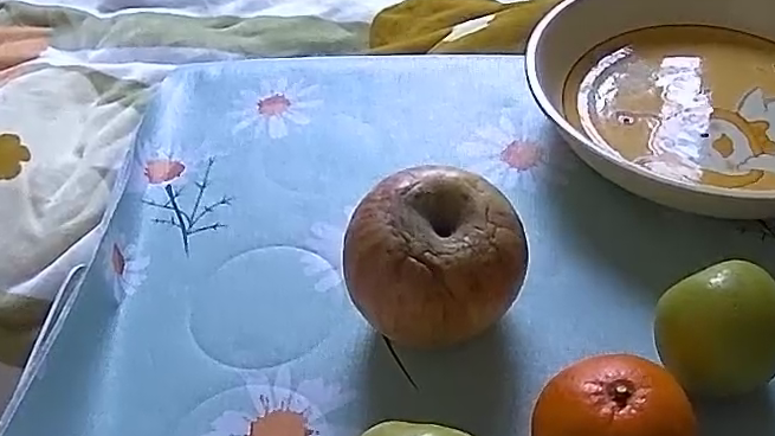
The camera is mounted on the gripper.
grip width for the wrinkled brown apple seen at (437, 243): 7 centimeters.
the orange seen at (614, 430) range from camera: 29 centimeters.
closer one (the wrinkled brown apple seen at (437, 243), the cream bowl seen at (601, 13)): The wrinkled brown apple.
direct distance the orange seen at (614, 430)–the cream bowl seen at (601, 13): 29 centimeters.
